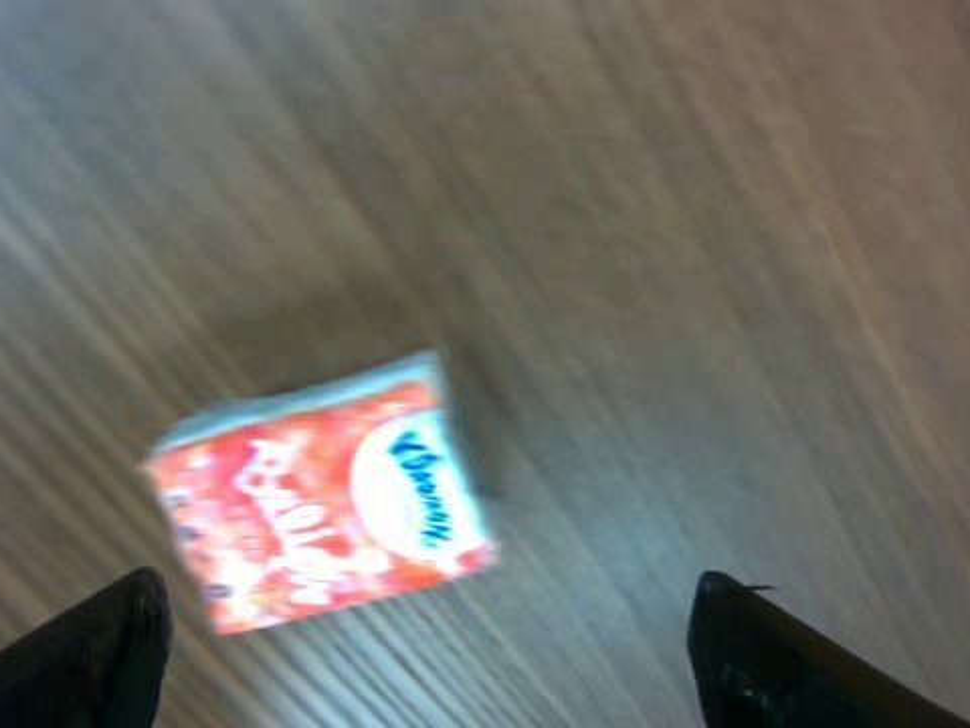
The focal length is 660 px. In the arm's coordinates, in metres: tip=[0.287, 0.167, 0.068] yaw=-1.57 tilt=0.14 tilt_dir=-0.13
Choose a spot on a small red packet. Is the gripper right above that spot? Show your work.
Small red packet: pixel (312, 486)
Going straight down, the gripper lands at: (426, 457)
Offset right in the picture ≈ -0.025 m
Offset up in the picture ≈ -0.007 m
Picture right, in the arm's axes = (cos(yaw), sin(yaw)) = (cos(-1.57), sin(-1.57)) = (0.001, -1.000)
Picture up, in the arm's axes = (-sin(yaw), cos(yaw)) = (1.000, 0.001)
Move = offset right * picture right + offset up * picture up = -0.025 * (0.001, -1.000) + (-0.007) * (1.000, 0.001) = (-0.007, 0.025) m
Target = tip + move = (0.287, 0.167) + (-0.007, 0.025) = (0.280, 0.192) m
Length of the move = sqrt((-0.007)^2 + 0.025^2) = 0.026 m
Lined up (within 0.02 m)? 0.026 >= 0.02, so no
